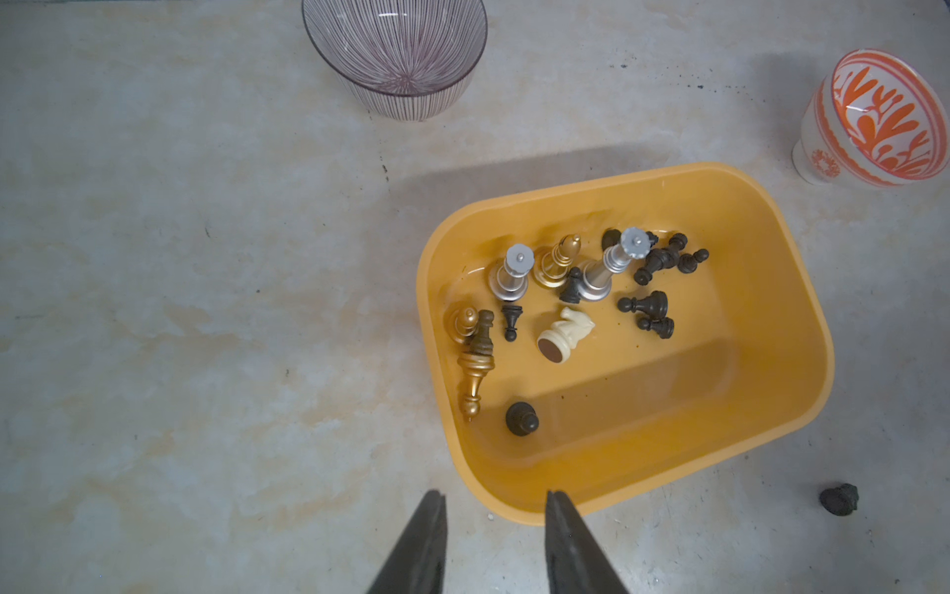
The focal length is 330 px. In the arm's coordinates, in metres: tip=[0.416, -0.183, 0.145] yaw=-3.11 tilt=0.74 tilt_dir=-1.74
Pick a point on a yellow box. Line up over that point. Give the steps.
Yellow box: at (648, 407)
Going straight down, the gripper lands at: (459, 459)
Error right in the picture ≈ 0.143 m
Error up in the picture ≈ 0.021 m
Picture right, in the arm's axes = (cos(yaw), sin(yaw)) = (cos(-3.11), sin(-3.11)) = (-1.000, -0.032)
Picture up, in the arm's axes = (-sin(yaw), cos(yaw)) = (0.032, -1.000)
Move = error right × picture right + error up × picture up = 0.143 × (-1.000, -0.032) + 0.021 × (0.032, -1.000) = (-0.142, -0.026) m
Goal = tip + move = (0.416, -0.183) + (-0.142, -0.026) = (0.274, -0.209) m
Distance to move = √((-0.142)² + (-0.026)²) = 0.144 m
Already lined up (within 0.02 m)? 0.144 ≥ 0.02, so no
